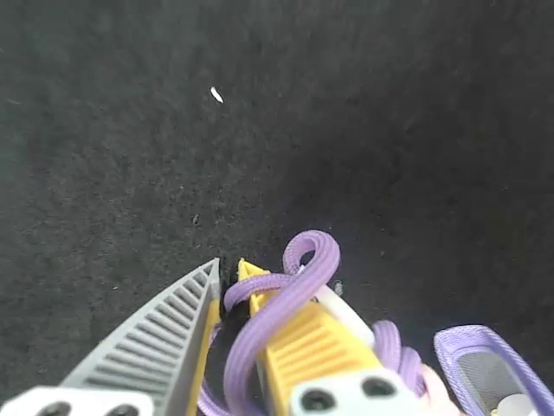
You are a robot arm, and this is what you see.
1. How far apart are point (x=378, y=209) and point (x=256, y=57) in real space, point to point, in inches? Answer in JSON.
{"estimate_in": 3.2}
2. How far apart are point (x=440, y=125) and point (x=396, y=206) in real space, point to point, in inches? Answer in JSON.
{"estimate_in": 1.5}
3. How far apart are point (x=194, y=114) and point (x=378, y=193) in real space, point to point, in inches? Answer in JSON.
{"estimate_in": 3.3}
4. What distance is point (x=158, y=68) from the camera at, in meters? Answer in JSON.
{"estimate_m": 0.152}
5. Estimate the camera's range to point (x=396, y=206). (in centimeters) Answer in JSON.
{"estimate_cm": 17.2}
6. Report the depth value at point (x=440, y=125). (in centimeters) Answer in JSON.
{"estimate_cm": 16.0}
